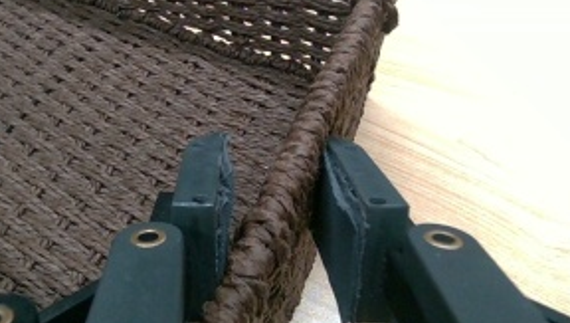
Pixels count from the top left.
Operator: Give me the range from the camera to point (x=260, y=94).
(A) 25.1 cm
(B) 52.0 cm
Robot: A
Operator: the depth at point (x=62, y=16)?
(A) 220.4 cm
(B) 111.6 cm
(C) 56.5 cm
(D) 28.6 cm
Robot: D
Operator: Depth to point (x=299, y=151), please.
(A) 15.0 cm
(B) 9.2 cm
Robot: B
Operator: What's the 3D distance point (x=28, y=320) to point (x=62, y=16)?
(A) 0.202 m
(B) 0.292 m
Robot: B
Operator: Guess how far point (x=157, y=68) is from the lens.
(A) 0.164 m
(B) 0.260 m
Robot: B
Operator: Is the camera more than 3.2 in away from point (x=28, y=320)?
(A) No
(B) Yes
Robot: A
